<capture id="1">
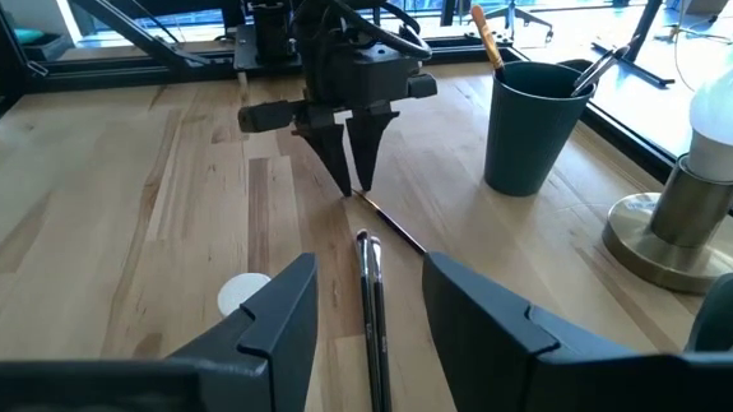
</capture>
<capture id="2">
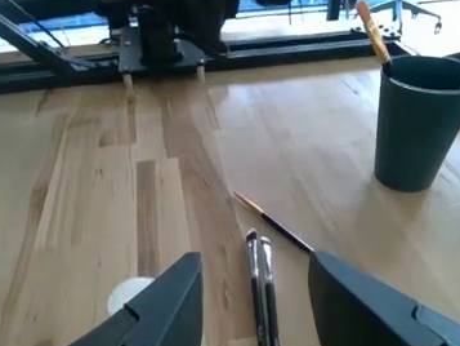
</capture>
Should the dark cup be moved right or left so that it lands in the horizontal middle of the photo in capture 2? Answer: Left
